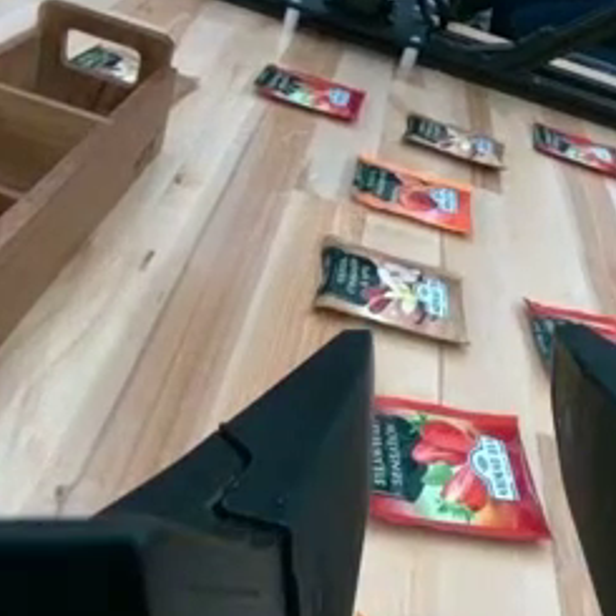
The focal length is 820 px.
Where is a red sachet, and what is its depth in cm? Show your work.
Position in the image: (285, 84)
Opposite edges: (257, 76), (361, 108)
Span in pixels = sqrt((361 - 257)^2 + (108 - 76)^2) = 109 px
Actual span ≈ 7.7 cm
Depth = focal length * actual span / span in pixels = 820 * 7.7 / 109 = 57.9 cm
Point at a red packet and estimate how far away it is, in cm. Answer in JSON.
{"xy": [453, 484], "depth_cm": 30.4}
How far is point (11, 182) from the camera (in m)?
0.367
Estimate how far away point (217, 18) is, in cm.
67.1
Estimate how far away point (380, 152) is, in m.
0.546
